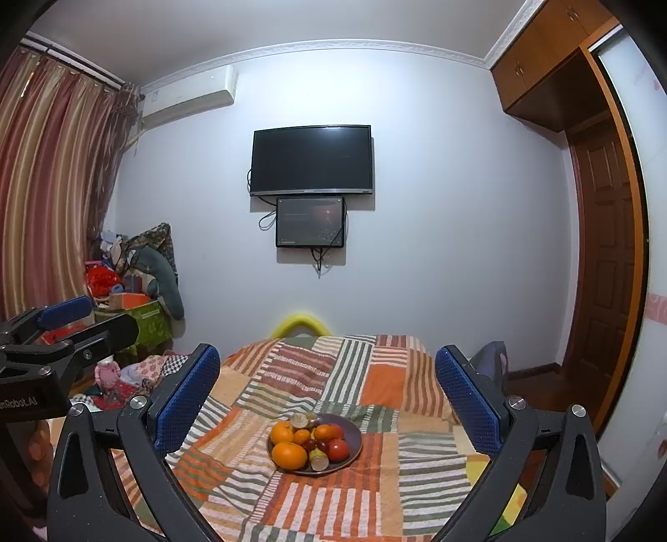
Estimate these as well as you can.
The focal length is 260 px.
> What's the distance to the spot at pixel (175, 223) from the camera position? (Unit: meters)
1.58 meters
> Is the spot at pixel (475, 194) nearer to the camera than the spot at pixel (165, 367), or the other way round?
The spot at pixel (165, 367)
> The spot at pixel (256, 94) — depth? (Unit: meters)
1.44 meters
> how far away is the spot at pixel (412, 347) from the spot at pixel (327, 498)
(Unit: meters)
0.62 meters
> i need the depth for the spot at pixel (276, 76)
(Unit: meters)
1.41 meters
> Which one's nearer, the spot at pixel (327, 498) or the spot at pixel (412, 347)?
The spot at pixel (327, 498)
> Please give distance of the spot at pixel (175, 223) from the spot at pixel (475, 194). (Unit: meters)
2.04 meters
